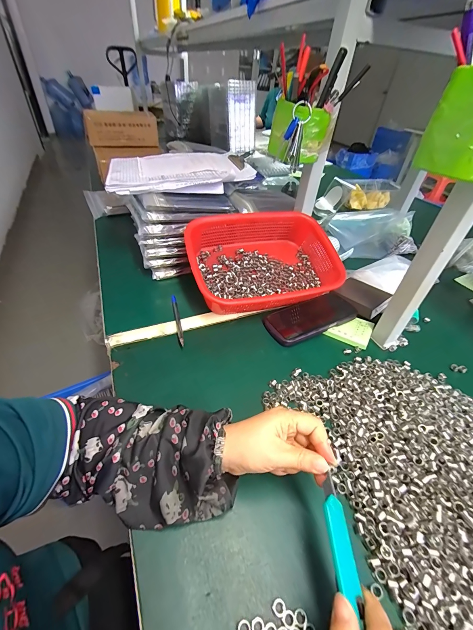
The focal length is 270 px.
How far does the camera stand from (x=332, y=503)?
23.3 centimetres

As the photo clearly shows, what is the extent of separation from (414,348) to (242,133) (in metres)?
1.61

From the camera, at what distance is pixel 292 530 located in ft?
0.92

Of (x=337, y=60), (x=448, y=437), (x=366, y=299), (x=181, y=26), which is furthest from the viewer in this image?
(x=181, y=26)

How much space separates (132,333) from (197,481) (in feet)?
0.93

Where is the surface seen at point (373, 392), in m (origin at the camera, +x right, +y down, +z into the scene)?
(0.195, 0.111, 0.389)

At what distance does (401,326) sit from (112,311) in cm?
56.6

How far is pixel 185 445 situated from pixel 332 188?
1099 millimetres

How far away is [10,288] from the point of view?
1.75m

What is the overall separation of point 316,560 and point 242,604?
3.00 inches

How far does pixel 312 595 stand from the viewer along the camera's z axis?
0.24m

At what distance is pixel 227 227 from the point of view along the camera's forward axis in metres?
0.57

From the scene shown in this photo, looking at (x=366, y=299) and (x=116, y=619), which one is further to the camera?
(x=366, y=299)

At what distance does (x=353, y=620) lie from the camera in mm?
183

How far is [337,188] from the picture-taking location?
105.6 centimetres

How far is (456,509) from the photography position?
0.28 metres

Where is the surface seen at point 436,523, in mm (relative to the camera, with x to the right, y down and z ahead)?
(199, 207, 272)

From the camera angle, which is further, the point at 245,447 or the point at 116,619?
the point at 116,619

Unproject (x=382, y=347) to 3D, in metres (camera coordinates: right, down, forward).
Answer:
(0.258, 0.057, 0.482)

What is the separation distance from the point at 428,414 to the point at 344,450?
0.13 m

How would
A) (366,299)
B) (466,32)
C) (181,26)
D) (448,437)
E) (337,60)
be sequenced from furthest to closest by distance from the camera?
1. (181,26)
2. (366,299)
3. (337,60)
4. (448,437)
5. (466,32)

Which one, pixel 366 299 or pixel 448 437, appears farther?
pixel 366 299

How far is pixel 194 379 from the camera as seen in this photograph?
42.2 cm
